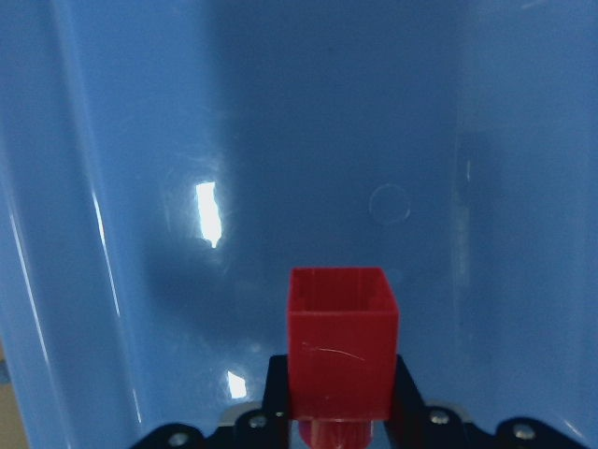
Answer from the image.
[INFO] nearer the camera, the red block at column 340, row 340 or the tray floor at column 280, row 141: red block
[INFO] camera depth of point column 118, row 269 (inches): 6.4
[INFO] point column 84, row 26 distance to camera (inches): 5.7
